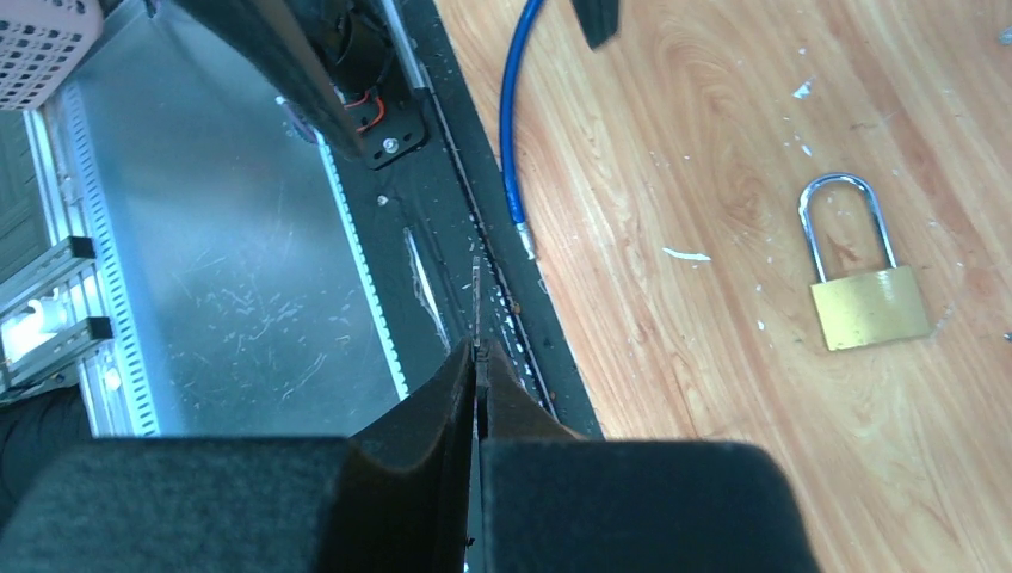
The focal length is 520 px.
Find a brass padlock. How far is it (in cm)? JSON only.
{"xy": [869, 305], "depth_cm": 32.4}
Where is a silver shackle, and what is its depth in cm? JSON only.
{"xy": [834, 178], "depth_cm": 34.4}
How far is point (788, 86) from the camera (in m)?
0.361
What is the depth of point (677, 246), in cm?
38.6
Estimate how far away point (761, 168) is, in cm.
36.6
